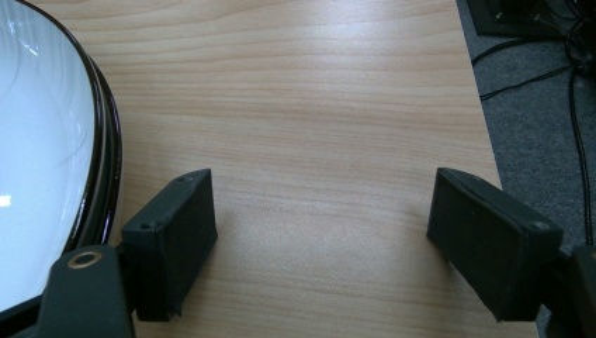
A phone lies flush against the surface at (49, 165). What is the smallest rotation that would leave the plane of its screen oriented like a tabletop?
8°
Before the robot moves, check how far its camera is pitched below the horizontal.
61°
